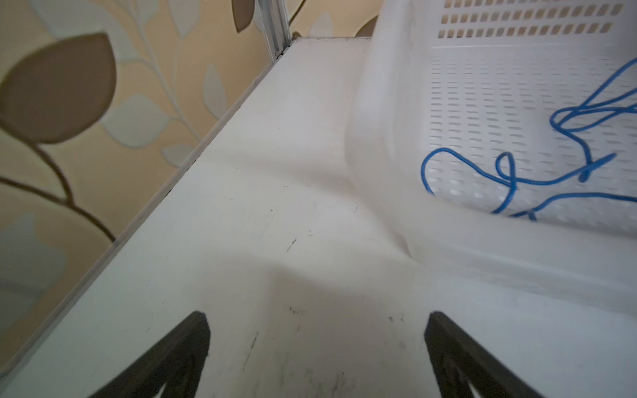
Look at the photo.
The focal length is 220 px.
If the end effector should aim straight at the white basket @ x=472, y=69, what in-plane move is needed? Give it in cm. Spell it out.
right by eighteen centimetres / up by ten centimetres

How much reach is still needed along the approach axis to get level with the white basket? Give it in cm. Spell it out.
twenty-three centimetres

